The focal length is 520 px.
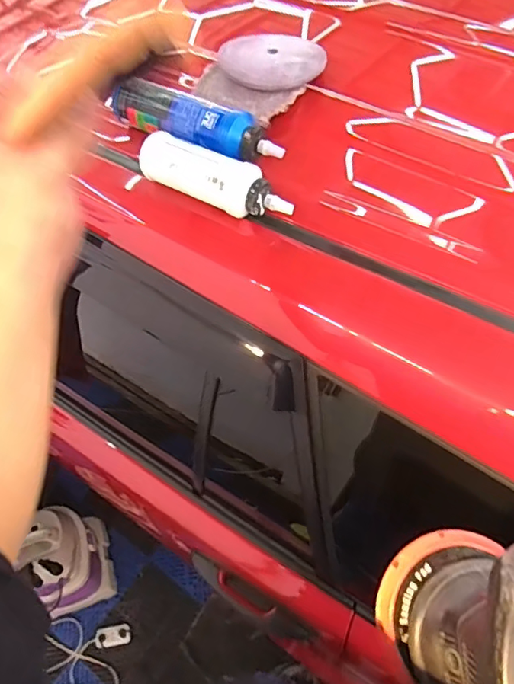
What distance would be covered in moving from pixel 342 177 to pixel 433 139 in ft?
1.628

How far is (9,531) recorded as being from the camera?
0.385m

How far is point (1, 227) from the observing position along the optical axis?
0.333 m

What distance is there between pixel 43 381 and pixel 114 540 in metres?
1.962

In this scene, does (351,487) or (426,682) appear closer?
(426,682)

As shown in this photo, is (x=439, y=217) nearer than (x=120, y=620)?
No

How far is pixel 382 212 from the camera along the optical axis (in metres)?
2.461

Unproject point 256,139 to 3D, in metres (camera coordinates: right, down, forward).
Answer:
(0.000, -0.243, 0.619)

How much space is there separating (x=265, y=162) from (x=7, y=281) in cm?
231.6

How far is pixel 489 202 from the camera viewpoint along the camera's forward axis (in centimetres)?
233.9

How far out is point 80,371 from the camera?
200.0 cm

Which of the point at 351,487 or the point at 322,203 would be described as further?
the point at 322,203

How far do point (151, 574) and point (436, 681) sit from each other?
1.923 meters

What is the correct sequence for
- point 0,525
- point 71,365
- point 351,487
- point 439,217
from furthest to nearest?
point 439,217 → point 71,365 → point 351,487 → point 0,525

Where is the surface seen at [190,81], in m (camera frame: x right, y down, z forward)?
(-0.095, -0.373, 0.738)

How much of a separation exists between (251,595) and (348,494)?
0.856 ft

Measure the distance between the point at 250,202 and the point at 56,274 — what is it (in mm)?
280

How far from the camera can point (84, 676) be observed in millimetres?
1911

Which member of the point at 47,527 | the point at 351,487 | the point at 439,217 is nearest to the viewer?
the point at 351,487

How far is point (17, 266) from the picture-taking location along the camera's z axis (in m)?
0.342

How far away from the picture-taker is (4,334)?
353mm

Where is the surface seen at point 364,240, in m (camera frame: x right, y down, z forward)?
(0.522, -0.492, 2.500)

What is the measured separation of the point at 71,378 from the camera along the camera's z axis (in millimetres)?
2005
